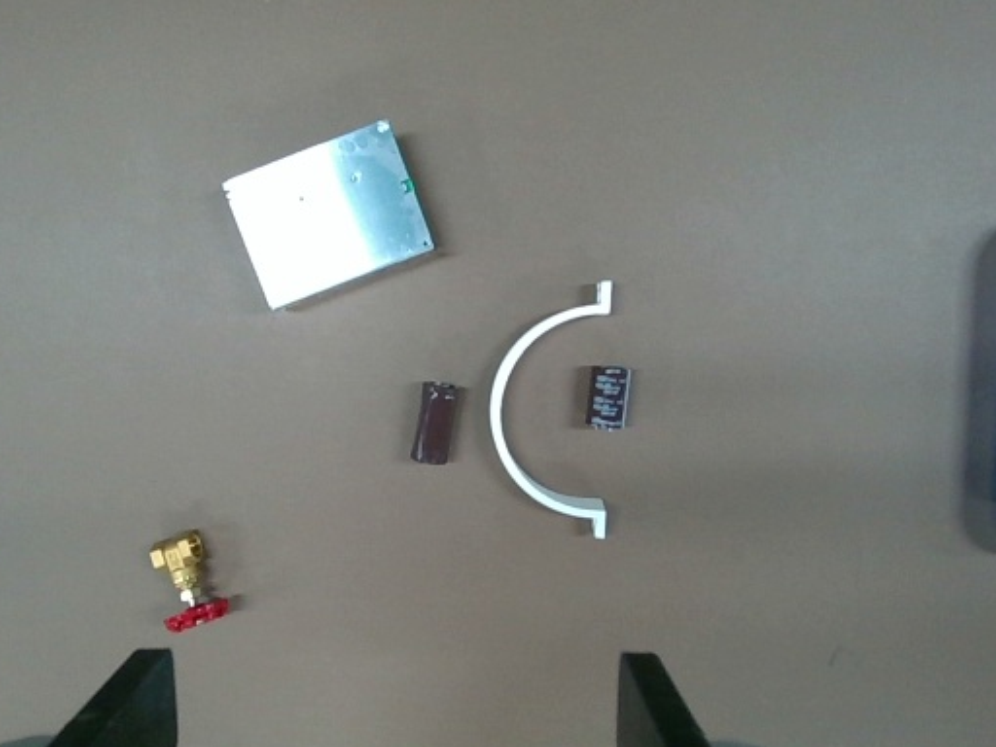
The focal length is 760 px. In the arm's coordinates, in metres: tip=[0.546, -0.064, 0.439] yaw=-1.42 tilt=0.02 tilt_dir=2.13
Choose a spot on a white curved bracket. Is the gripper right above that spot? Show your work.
White curved bracket: at (590, 508)
Going straight down, the gripper lands at: (441, 436)
Error right in the picture ≈ 0.115 m
Error up in the picture ≈ -0.059 m
Picture right, in the arm's axes = (cos(yaw), sin(yaw)) = (cos(-1.42), sin(-1.42)) = (0.150, -0.989)
Picture up, in the arm's axes = (-sin(yaw), cos(yaw)) = (0.989, 0.150)
Move = error right × picture right + error up × picture up = 0.115 × (0.150, -0.989) + (-0.059) × (0.989, 0.150) = (-0.041, -0.123) m
New position = tip + move = (0.546, -0.064) + (-0.041, -0.123) = (0.505, -0.187) m
Distance to move = √((-0.041)² + (-0.123)²) = 0.130 m
Lined up (within 0.02 m)? 0.130 ≥ 0.02, so no
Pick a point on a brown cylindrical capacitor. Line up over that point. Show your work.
Brown cylindrical capacitor: at (440, 399)
Going straight down, the gripper lands at: (441, 436)
Error right in the picture ≈ -0.001 m
Error up in the picture ≈ 0.028 m
Picture right, in the arm's axes = (cos(yaw), sin(yaw)) = (cos(-1.42), sin(-1.42)) = (0.150, -0.989)
Picture up, in the arm's axes = (-sin(yaw), cos(yaw)) = (0.989, 0.150)
Move = error right × picture right + error up × picture up = -0.001 × (0.150, -0.989) + 0.028 × (0.989, 0.150) = (0.028, 0.005) m
New position = tip + move = (0.546, -0.064) + (0.028, 0.005) = (0.574, -0.059) m
Distance to move = √(0.028² + 0.005²) = 0.028 m
Lined up to begin with (within 0.02 m)? 0.028 ≥ 0.02, so no
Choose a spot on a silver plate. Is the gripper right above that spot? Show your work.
Silver plate: at (327, 214)
Going straight down, the gripper lands at: (441, 436)
Error right in the picture ≈ -0.080 m
Error up in the picture ≈ 0.168 m
Picture right, in the arm's axes = (cos(yaw), sin(yaw)) = (cos(-1.42), sin(-1.42)) = (0.150, -0.989)
Picture up, in the arm's axes = (-sin(yaw), cos(yaw)) = (0.989, 0.150)
Move = error right × picture right + error up × picture up = -0.080 × (0.150, -0.989) + 0.168 × (0.989, 0.150) = (0.154, 0.104) m
New position = tip + move = (0.546, -0.064) + (0.154, 0.104) = (0.700, 0.040) m
Distance to move = √(0.154² + 0.104²) = 0.186 m
Lined up (within 0.02 m)? 0.186 ≥ 0.02, so no
